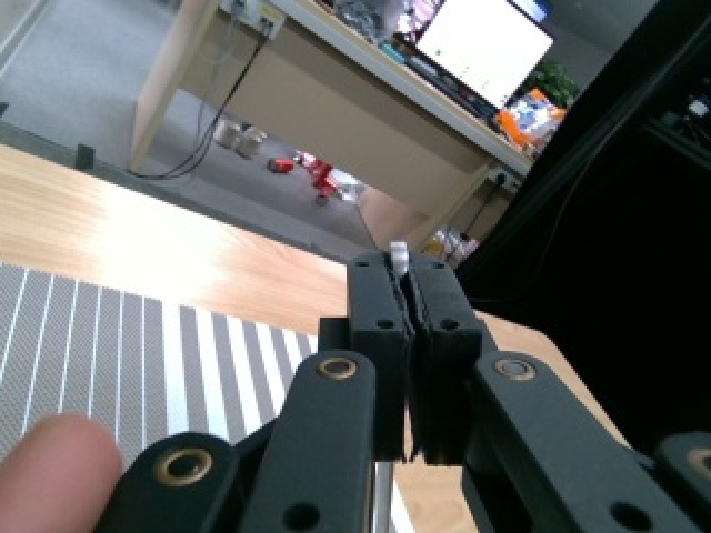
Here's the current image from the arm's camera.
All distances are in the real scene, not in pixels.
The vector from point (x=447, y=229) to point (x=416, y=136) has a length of 0.84 m.
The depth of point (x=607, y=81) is 1.42 m.
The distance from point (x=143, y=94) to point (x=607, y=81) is 1.62 m.
